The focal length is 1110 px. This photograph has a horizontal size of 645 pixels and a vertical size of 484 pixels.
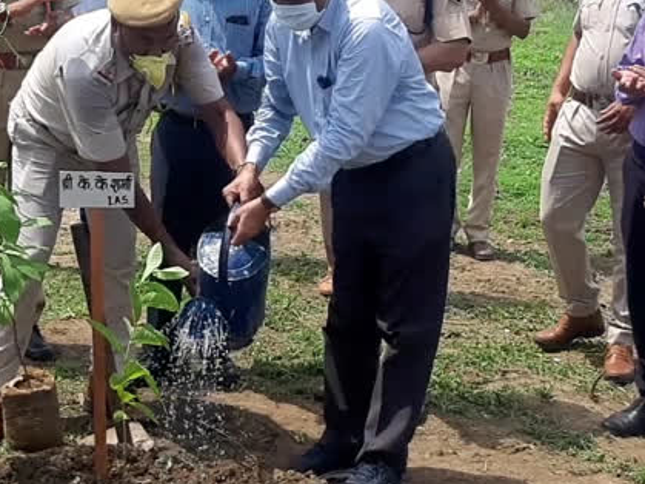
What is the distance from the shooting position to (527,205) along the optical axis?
330 inches

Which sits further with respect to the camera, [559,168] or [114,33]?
[559,168]

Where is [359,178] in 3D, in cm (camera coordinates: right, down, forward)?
(12, -22, 377)

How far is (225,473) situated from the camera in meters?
3.89

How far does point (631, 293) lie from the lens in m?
4.59

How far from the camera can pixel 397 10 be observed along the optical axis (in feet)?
16.9

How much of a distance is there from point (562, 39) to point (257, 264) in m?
17.6

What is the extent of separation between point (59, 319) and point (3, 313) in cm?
219

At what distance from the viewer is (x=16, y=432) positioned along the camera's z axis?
3.96 meters

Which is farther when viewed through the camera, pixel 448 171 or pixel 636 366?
pixel 636 366

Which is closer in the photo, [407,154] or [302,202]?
[407,154]

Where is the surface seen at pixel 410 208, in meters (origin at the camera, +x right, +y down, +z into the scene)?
(0.29, -0.11, 3.72)

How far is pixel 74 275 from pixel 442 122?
128 inches

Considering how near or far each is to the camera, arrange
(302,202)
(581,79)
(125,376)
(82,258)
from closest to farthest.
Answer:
1. (125,376)
2. (82,258)
3. (581,79)
4. (302,202)

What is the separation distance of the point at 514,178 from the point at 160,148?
5014mm

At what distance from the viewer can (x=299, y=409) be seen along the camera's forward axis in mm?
4766

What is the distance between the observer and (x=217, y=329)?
3943mm

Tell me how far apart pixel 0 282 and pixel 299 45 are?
1300mm

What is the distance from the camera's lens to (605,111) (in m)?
4.81

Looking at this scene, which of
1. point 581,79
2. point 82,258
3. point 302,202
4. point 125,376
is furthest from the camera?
point 302,202

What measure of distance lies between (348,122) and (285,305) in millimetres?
2629

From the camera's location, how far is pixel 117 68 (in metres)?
3.67

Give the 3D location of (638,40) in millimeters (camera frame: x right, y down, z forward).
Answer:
(1288, -824, 4621)
